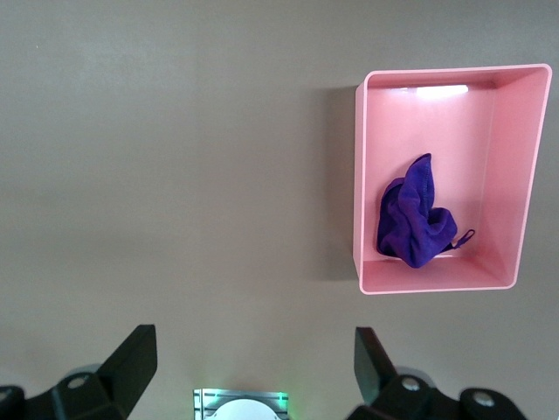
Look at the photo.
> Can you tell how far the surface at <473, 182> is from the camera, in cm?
Approximately 56.5 cm.
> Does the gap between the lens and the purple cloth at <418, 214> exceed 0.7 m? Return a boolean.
False
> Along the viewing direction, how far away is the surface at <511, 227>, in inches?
Approximately 20.0 in.
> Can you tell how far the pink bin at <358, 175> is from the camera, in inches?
Approximately 20.4 in.
